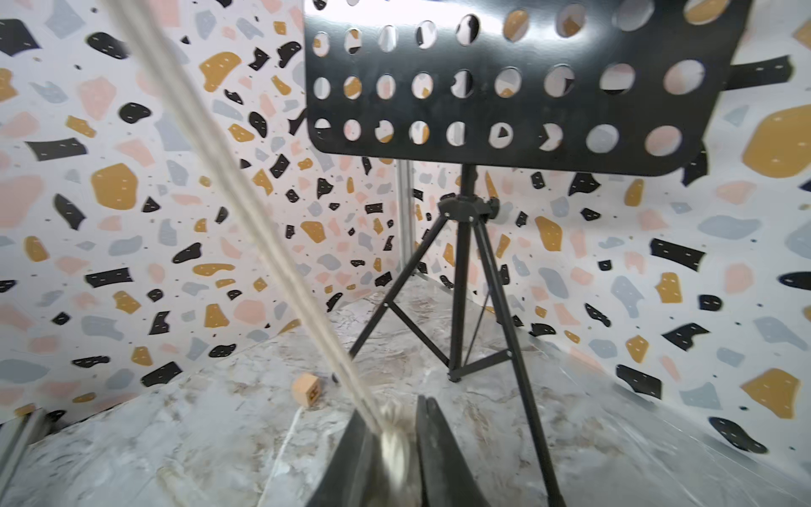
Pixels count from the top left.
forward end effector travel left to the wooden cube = 9.0 inches
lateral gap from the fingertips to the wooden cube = 5.4 inches to the left
